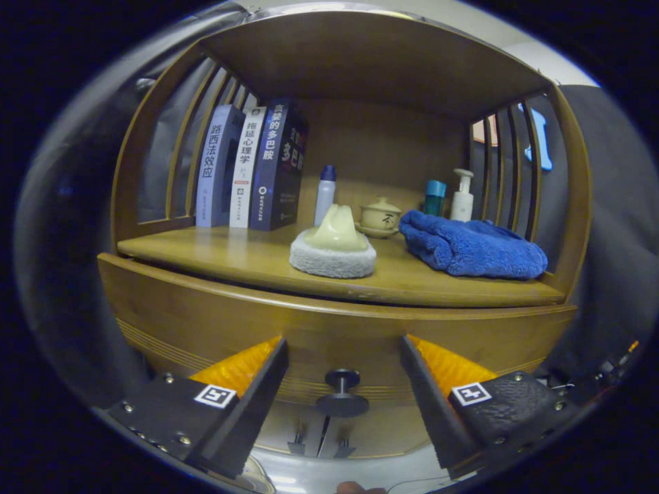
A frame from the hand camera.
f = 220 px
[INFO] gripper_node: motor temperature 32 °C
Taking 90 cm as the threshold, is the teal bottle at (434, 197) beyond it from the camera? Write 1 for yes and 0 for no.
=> 0
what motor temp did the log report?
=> 32 °C
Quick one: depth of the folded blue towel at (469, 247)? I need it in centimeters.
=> 18.7 cm
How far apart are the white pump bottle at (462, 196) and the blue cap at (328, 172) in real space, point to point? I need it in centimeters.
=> 27.0 cm
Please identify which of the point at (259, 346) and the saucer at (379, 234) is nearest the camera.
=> the point at (259, 346)
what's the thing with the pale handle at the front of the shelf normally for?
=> It looks like a scrub brush, used for cleaning surfaces.
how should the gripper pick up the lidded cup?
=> Gently, keeping it upright so the lid stays on.
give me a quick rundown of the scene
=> A gripper with two dark jaws and orange inner parts faces a wooden shelf unit with slatted sides and a drawer below. The shelf holds upright books, a few bottles, a lidded cup, a scrub brush and a cloth.
